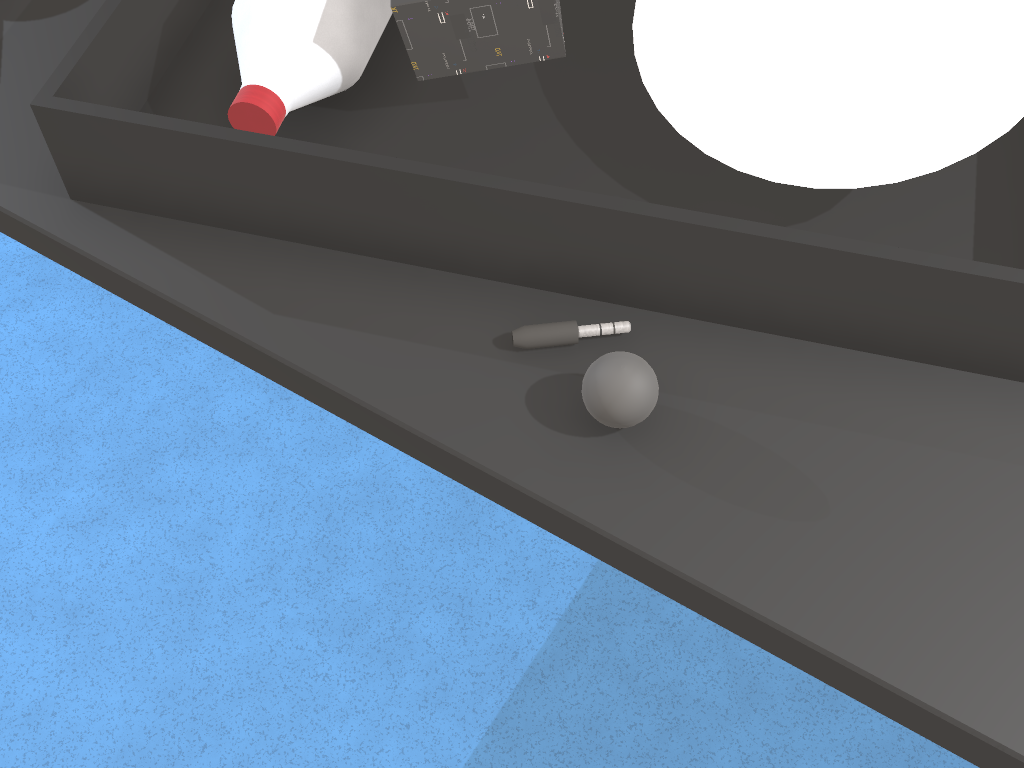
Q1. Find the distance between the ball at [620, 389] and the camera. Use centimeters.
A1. About 60.0 centimetres

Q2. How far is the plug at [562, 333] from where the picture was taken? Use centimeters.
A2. About 65.2 centimetres

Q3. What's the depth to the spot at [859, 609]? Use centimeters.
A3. About 56.8 centimetres

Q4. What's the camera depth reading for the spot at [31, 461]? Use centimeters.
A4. About 137.8 centimetres

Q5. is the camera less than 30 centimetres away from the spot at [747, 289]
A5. No

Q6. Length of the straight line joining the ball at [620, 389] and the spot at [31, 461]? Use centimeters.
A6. About 99.2 centimetres

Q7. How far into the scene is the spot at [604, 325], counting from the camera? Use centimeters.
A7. About 65.7 centimetres

